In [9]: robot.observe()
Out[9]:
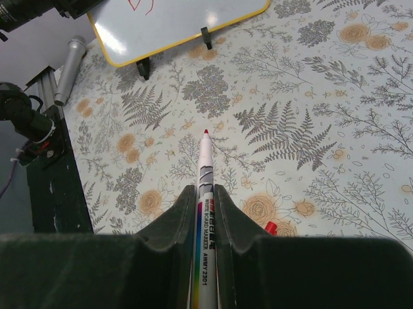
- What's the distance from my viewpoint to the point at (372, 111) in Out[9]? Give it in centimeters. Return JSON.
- {"answer_cm": 32.7}
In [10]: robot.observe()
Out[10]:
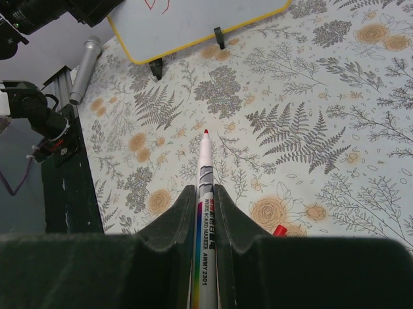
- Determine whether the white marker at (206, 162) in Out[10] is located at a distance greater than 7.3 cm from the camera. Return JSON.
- {"answer": true}
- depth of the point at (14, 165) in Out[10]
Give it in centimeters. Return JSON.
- {"answer_cm": 66.4}
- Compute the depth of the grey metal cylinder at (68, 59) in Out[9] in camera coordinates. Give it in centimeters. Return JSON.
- {"answer_cm": 69.8}
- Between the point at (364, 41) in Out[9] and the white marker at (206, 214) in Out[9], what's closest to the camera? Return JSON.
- {"answer": "white marker at (206, 214) in Out[9]"}
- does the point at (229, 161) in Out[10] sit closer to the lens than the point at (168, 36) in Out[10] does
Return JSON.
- {"answer": true}
